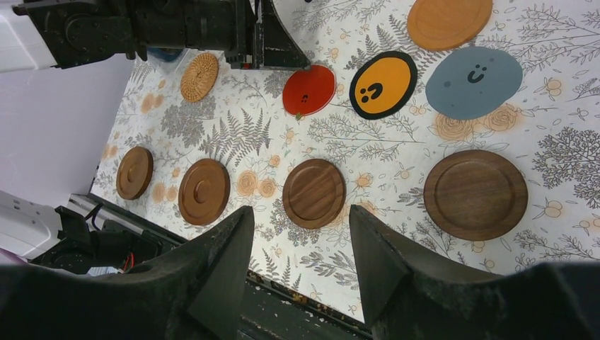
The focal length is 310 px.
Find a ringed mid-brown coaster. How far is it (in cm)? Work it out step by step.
Position in the image: (475, 187)
Edge pixels: (475, 150), (475, 240)
Apparent size = 240 − 150 = 90 px
Real size ≈ 8.9 cm
Depth = focal length × real size / apparent size = 310 × 8.9 / 90 = 30.7 cm
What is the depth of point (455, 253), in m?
0.30
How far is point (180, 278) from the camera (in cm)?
6.4
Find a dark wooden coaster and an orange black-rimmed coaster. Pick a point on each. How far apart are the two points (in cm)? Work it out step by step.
Dark wooden coaster: at (205, 182), depth ≈ 49.6 cm
Orange black-rimmed coaster: at (384, 81), depth ≈ 37.7 cm
Difference across the image ≈ 28.9 cm
Depth difference = 49.6 − 37.7 = 11.9 cm
Straight-line distance = √(difference across the image² + depth difference²) = √(28.9² + 11.9²) = 31.3 cm
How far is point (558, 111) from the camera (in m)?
0.28
